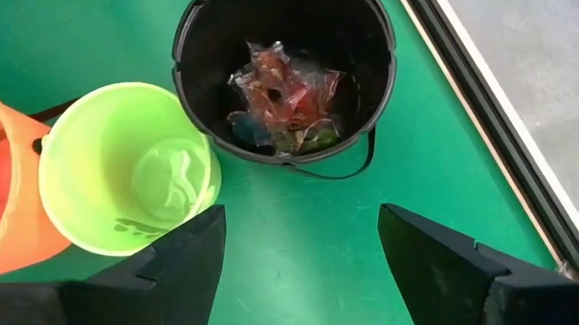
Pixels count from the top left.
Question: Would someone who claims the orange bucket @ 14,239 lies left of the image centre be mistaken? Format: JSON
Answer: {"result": "no"}

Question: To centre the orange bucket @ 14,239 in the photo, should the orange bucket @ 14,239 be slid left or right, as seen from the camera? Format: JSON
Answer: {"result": "right"}

